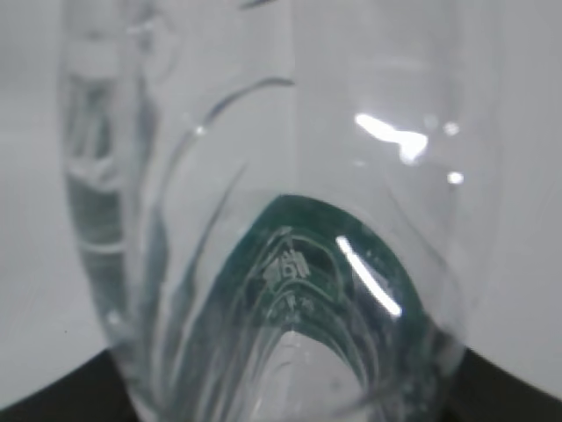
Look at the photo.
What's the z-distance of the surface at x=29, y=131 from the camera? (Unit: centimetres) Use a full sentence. Looking through the camera, the surface at x=29, y=131 is about 20.2 centimetres away.
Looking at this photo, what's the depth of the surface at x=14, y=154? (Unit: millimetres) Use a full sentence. From the lens, the surface at x=14, y=154 is about 195 millimetres away.
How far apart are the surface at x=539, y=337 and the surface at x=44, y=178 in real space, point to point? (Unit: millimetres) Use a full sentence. The vector from the surface at x=539, y=337 to the surface at x=44, y=178 has a length of 375 millimetres.
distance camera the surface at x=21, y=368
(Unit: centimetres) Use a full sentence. The surface at x=21, y=368 lies at roughly 21.5 centimetres from the camera.
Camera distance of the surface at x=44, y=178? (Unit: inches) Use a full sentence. The surface at x=44, y=178 has a depth from the camera of 8.5 inches.
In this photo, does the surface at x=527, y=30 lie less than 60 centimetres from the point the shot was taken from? Yes.
